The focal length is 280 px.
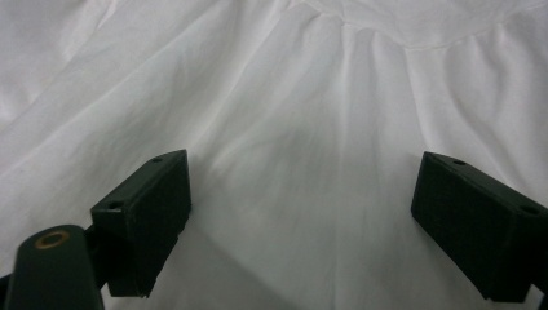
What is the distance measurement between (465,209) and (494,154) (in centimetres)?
8.4

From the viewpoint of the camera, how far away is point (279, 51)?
16.6 cm

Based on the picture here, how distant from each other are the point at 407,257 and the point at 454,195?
32mm

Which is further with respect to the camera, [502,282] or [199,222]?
[199,222]

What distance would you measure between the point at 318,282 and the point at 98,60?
17.3cm

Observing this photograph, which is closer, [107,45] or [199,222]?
[199,222]

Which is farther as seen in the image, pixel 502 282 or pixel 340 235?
pixel 340 235

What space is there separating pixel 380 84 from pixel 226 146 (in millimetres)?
93

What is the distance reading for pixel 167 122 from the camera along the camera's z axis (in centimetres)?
15.4

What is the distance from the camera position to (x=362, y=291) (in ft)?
0.385

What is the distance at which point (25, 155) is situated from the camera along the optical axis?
14.1cm

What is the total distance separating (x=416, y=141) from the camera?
146 millimetres

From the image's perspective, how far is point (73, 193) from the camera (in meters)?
0.135

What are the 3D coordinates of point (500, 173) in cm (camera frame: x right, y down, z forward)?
(11.1, 0.9, 13.6)

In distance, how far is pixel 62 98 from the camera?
0.508 feet

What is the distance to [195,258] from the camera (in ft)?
0.328

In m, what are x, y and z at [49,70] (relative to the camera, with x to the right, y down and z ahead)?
(-0.136, -0.052, 0.169)
